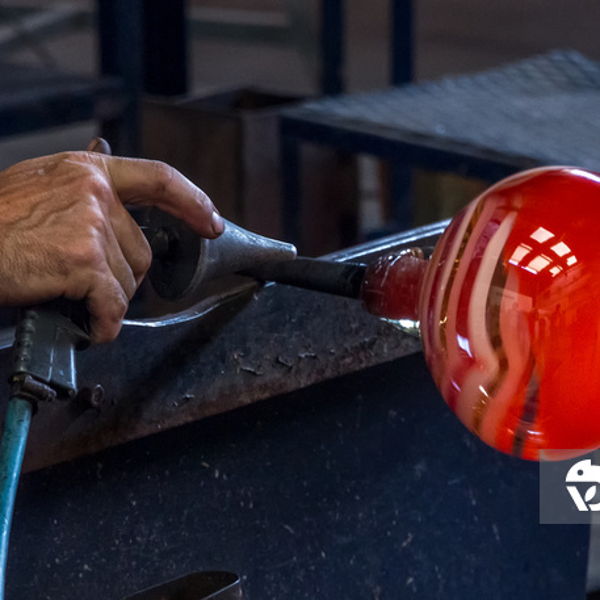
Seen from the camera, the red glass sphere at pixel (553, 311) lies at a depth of 1069 millimetres.
